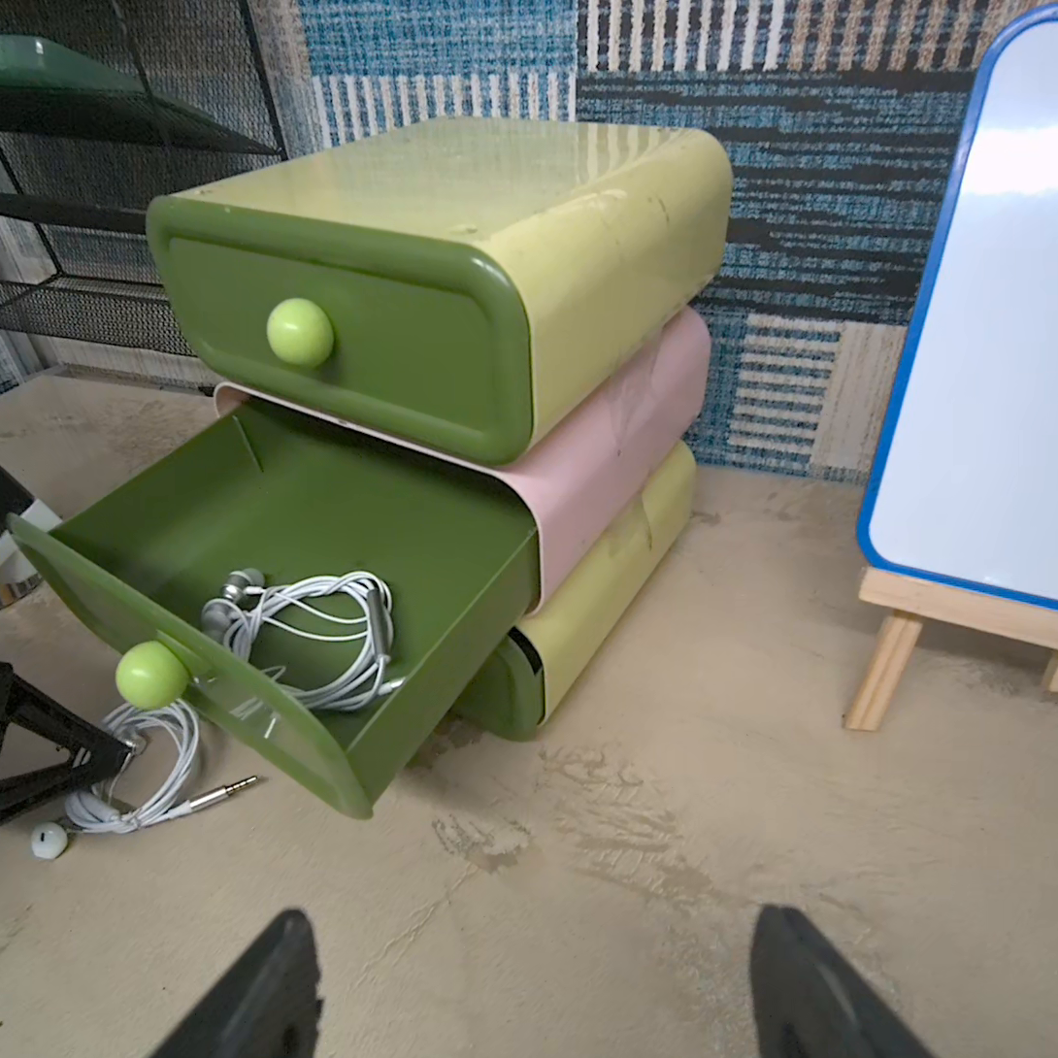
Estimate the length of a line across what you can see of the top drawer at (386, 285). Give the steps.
True size: about 23.8 cm
Opposite edges: (161, 273), (685, 302)
Apparent size = sqrt((685 - 161)^2 + (302 - 273)^2) = 525 px
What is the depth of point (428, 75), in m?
0.49
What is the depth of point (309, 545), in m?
0.34
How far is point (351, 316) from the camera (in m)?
0.25
